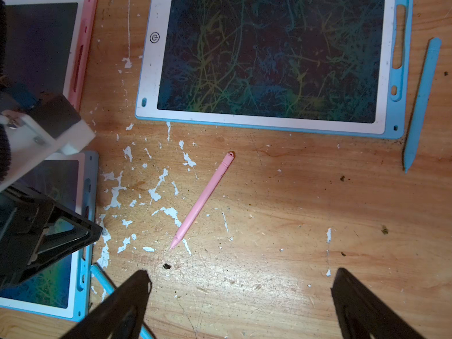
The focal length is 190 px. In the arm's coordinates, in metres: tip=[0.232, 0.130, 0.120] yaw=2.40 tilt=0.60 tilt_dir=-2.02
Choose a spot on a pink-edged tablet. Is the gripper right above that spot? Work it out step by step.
Pink-edged tablet: pixel (48, 25)
Going straight down, the gripper lands at: (263, 235)
Error right in the picture ≈ -0.298 m
Error up in the picture ≈ 0.256 m
Picture right, in the arm's axes = (cos(yaw), sin(yaw)) = (cos(2.40), sin(2.40)) = (-0.737, 0.675)
Picture up, in the arm's axes = (-sin(yaw), cos(yaw)) = (-0.675, -0.737)
Move = error right × picture right + error up × picture up = -0.298 × (-0.737, 0.675) + 0.256 × (-0.675, -0.737) = (0.047, -0.390) m
Target = tip + move = (0.232, 0.130) + (0.047, -0.390) = (0.279, -0.260) m
Length of the move = √(0.047² + (-0.390)²) = 0.393 m
Lined up (within 0.02 m)? 0.393 ≥ 0.02, so no
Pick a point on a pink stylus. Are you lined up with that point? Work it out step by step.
Pink stylus: pixel (229, 156)
Going straight down, the gripper lands at: (263, 235)
Error right in the picture ≈ -0.035 m
Error up in the picture ≈ 0.075 m
Picture right, in the arm's axes = (cos(yaw), sin(yaw)) = (cos(2.40), sin(2.40)) = (-0.737, 0.675)
Picture up, in the arm's axes = (-sin(yaw), cos(yaw)) = (-0.675, -0.737)
Move = error right × picture right + error up × picture up = -0.035 × (-0.737, 0.675) + 0.075 × (-0.675, -0.737) = (-0.025, -0.079) m
Target = tip + move = (0.232, 0.130) + (-0.025, -0.079) = (0.207, 0.051) m
Length of the move = √((-0.025)² + (-0.079)²) = 0.083 m
Lined up (within 0.02 m)? 0.083 ≥ 0.02, so no
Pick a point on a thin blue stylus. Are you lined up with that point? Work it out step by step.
Thin blue stylus: pixel (98, 273)
Going straight down, the gripper lands at: (263, 235)
Error right in the picture ≈ -0.195 m
Error up in the picture ≈ -0.050 m
Picture right, in the arm's axes = (cos(yaw), sin(yaw)) = (cos(2.40), sin(2.40)) = (-0.737, 0.675)
Picture up, in the arm's axes = (-sin(yaw), cos(yaw)) = (-0.675, -0.737)
Move = error right × picture right + error up × picture up = -0.195 × (-0.737, 0.675) + (-0.050) × (-0.675, -0.737) = (0.177, -0.095) m
Target = tip + move = (0.232, 0.130) + (0.177, -0.095) = (0.409, 0.035) m
Length of the move = √(0.177² + (-0.095)²) = 0.201 m
Lined up (within 0.02 m)? 0.201 ≥ 0.02, so no
